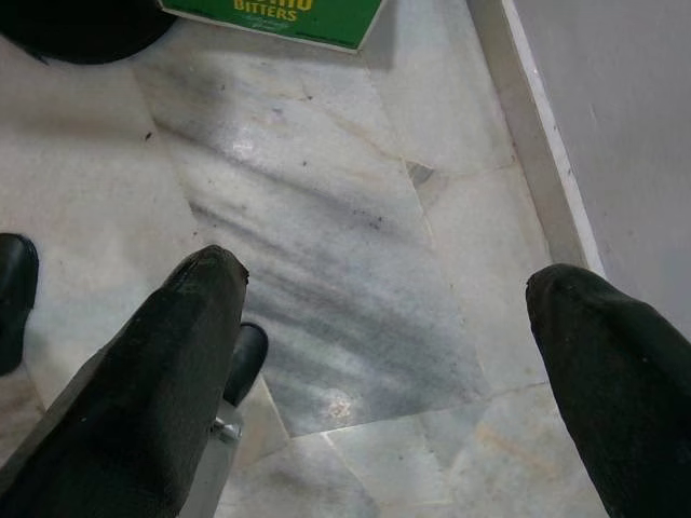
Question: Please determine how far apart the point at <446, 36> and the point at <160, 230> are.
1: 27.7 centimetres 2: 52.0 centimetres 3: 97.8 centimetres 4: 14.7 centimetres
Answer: 2

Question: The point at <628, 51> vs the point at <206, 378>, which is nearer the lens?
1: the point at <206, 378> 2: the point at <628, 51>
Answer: 1

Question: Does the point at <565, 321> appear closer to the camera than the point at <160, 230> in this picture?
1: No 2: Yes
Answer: 2

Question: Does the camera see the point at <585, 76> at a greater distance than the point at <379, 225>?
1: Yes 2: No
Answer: 2

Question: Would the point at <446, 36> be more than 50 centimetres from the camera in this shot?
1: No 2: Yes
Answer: 2

